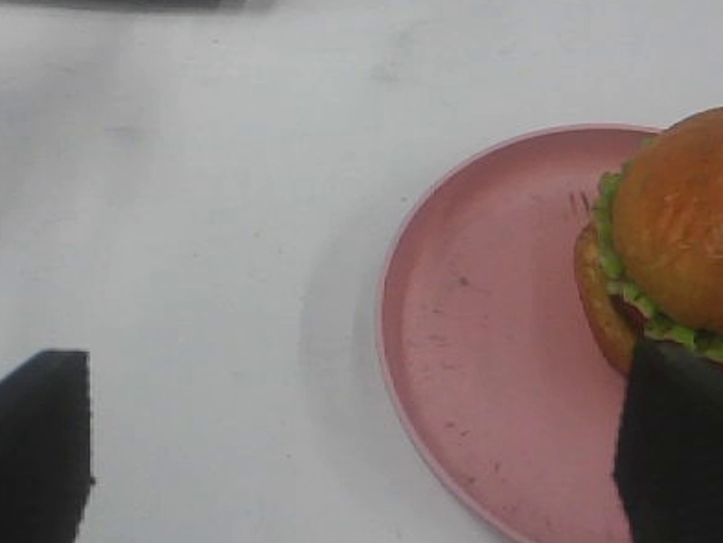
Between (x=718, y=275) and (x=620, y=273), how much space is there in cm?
4.1

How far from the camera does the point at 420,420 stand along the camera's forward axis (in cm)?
37.3

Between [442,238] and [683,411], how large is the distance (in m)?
0.315

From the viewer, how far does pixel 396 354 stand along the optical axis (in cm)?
38.6

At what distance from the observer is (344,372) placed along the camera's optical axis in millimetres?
395

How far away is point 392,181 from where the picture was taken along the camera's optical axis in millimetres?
452

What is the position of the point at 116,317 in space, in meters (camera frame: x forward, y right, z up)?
(0.414, -0.109, -0.020)

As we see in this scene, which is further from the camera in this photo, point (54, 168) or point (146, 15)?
point (146, 15)

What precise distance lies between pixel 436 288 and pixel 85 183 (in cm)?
18.6

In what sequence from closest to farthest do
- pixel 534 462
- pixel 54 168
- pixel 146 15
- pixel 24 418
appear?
pixel 24 418
pixel 534 462
pixel 54 168
pixel 146 15

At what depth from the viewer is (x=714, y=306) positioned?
314 mm

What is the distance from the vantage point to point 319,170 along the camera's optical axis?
45.8cm

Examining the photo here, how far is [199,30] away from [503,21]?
0.175 m

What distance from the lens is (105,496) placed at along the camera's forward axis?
1.215ft

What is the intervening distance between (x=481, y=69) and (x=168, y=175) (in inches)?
7.03

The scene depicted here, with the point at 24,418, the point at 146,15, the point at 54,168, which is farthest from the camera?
the point at 146,15

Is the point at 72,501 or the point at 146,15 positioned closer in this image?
the point at 72,501

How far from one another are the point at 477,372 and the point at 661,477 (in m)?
0.278

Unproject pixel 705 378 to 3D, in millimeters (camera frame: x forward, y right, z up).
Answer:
(108, 39, -12)

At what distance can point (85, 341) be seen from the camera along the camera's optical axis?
408 mm

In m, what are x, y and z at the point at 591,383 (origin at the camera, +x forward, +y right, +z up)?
(0.384, 0.094, -0.045)

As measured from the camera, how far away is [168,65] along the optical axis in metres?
0.504

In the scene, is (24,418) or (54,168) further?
(54,168)
